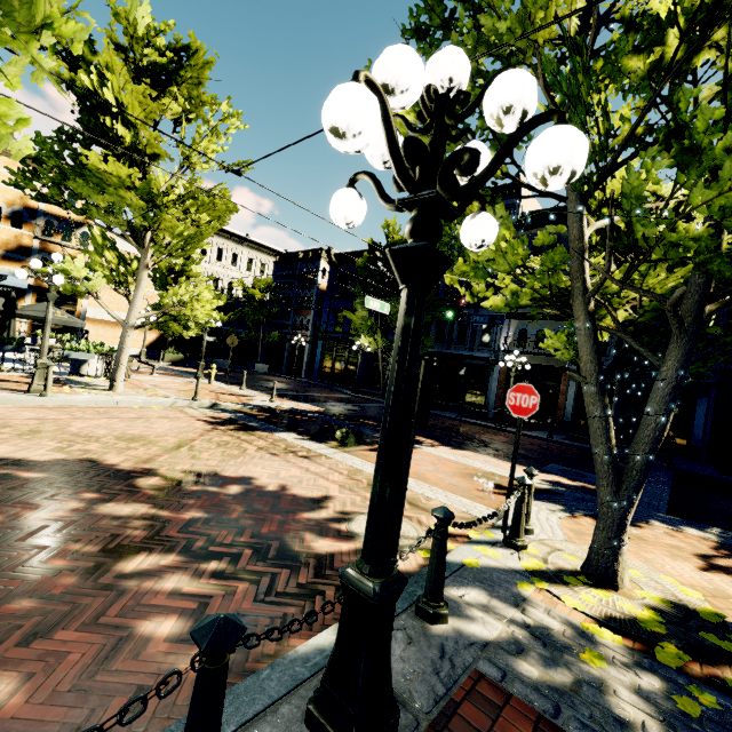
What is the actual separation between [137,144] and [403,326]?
12125 millimetres

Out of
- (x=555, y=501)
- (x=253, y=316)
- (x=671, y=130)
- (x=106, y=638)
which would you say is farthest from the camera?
(x=253, y=316)

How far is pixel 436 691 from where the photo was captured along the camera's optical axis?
230 cm

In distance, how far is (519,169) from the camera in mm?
4340

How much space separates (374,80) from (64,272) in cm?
1116

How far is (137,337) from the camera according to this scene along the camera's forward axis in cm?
3150

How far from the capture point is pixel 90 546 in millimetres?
3518

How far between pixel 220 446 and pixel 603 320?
7.08 m

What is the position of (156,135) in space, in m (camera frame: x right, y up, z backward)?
(-5.22, 5.73, -9.10)

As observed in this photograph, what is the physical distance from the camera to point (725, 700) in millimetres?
2570

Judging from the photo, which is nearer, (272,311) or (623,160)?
(623,160)

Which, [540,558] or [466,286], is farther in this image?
[466,286]

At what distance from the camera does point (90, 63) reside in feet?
28.2

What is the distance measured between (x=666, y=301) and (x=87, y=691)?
17.4ft

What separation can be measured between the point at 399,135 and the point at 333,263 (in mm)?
30531

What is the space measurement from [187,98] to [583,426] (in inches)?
813

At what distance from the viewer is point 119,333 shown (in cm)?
3045

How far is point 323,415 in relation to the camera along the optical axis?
13586 millimetres

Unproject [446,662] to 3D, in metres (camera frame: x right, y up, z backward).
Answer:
(0.56, -2.06, -2.54)

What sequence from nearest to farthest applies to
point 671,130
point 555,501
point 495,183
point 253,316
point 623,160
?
point 671,130 → point 623,160 → point 495,183 → point 555,501 → point 253,316

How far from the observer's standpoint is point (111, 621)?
265cm

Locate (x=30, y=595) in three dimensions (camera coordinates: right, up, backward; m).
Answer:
(-2.56, -1.75, -2.79)

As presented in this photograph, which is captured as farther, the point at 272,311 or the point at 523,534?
the point at 272,311
